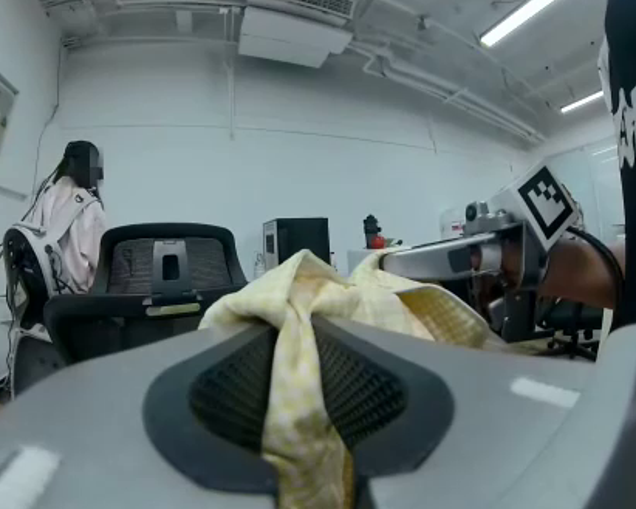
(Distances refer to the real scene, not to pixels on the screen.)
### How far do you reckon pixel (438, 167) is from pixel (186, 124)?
Between pixel (438, 167) and pixel (186, 124), the distance is 10.3 feet.

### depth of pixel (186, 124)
Pixel (186, 124) is at a depth of 5.5 feet.

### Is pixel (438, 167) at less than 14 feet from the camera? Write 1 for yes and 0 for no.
1

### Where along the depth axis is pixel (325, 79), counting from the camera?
In this image, the depth of pixel (325, 79) is roughly 7.1 feet.

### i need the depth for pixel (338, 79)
Pixel (338, 79) lies at roughly 7.3 feet from the camera.

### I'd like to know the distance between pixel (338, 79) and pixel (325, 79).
The vector from pixel (338, 79) to pixel (325, 79) has a length of 0.6 feet.

